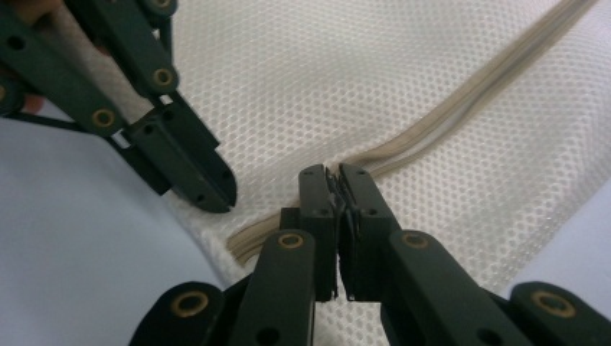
| camera range to the point at x=95, y=188 | 12.1 centimetres |
| closest between the point at x=153, y=46 and the point at x=584, y=48 | The point at x=153, y=46 |
| the point at x=561, y=15 camera range | 18.1 centimetres |
| the point at x=402, y=59/the point at x=551, y=208 farther from lens | The point at x=402, y=59 |
| 3D dist the point at x=153, y=46 to the point at x=584, y=48 | 21.4 centimetres |
| the point at x=172, y=189 distance to camera | 10.8 centimetres |
| Euclidean the point at x=172, y=189–the point at x=95, y=188 | 3.7 centimetres |
